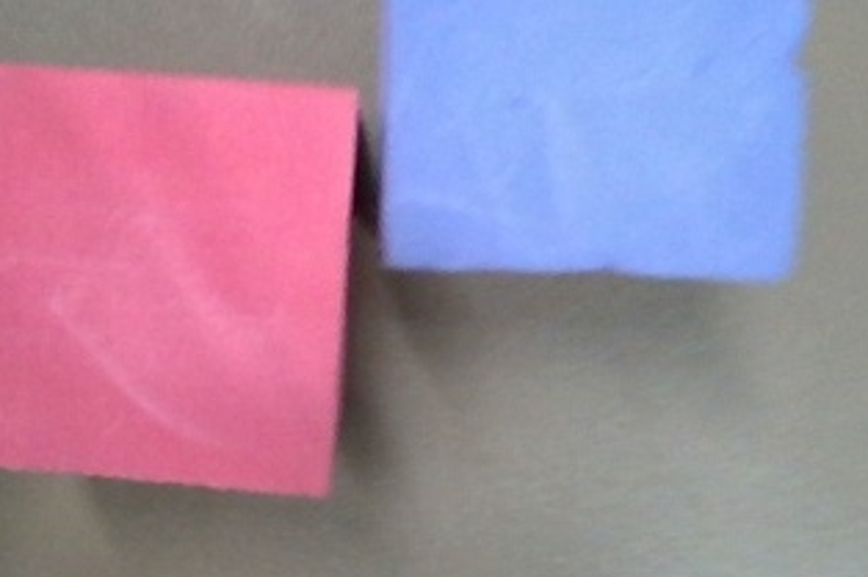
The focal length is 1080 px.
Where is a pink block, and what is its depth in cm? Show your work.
Location: (147, 225)
Edges: (129, 475), (154, 76)
Size in the image = sqrt((154 - 129)**2 + (475 - 76)**2) = 400 px
True size ~ 5.8 cm
Depth = focal length * true size / size in the image = 1080 * 5.8 / 400 = 15.7 cm
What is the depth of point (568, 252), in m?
0.154
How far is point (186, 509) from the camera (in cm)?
22.0
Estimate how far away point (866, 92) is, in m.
0.205
